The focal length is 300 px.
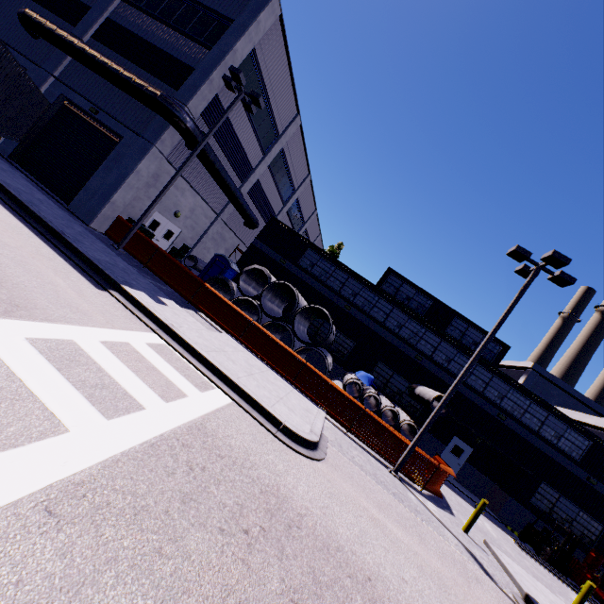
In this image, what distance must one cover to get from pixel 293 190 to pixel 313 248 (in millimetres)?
10646

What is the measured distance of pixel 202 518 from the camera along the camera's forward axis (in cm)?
371

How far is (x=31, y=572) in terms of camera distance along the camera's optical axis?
7.29ft

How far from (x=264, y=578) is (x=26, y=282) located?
667 centimetres

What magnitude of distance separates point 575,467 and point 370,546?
68.3 ft

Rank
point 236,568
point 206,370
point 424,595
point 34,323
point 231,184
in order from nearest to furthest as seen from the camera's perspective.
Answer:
1. point 236,568
2. point 34,323
3. point 424,595
4. point 206,370
5. point 231,184

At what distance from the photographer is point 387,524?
7.26 meters

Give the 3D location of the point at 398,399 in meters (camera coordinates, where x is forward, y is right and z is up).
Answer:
(20.62, 6.61, -6.67)

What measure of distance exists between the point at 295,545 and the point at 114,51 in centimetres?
2316

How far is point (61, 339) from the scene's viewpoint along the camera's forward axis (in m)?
5.08

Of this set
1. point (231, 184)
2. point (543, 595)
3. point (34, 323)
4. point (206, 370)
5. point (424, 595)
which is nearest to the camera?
point (34, 323)

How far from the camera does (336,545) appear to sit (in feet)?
16.6

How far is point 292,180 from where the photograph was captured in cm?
2906

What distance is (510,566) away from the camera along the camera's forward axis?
1005 cm

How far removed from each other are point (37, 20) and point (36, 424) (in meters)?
22.5

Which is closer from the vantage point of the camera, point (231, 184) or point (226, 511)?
point (226, 511)

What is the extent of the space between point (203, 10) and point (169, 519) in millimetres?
22273

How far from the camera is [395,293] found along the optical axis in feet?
81.3

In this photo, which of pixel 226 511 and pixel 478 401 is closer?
pixel 226 511

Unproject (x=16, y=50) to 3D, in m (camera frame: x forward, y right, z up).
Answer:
(16.94, -16.01, 14.11)

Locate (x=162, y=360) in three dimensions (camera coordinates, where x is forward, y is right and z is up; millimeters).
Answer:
(7035, -3243, -1352)

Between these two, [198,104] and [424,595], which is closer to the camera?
[424,595]

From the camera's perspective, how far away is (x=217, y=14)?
51.9 ft
